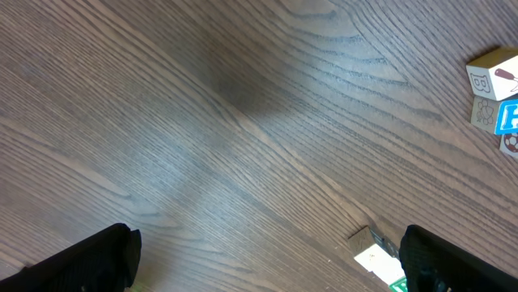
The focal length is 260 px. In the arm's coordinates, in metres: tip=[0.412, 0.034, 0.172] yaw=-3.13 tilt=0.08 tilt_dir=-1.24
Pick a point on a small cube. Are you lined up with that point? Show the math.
Small cube: pixel (494, 69)
Where the gripper would land: (263, 113)
Error right in the picture: about 0.183 m
Error up in the picture: about 0.049 m
Picture right, in the arm's axes = (cos(yaw), sin(yaw)) = (cos(-3.13), sin(-3.13)) = (-1.000, -0.012)
Picture up, in the arm's axes = (-sin(yaw), cos(yaw)) = (0.012, -1.000)
Move = error right * picture right + error up * picture up = 0.183 * (-1.000, -0.012) + 0.049 * (0.012, -1.000) = (-0.182, -0.051) m
Goal = tip + move = (0.412, 0.034) + (-0.182, -0.051) = (0.230, -0.017) m
Length of the move = sqrt((-0.182)^2 + (-0.051)^2) = 0.189 m
Lined up (within 0.02 m)? 0.189 >= 0.02, so no
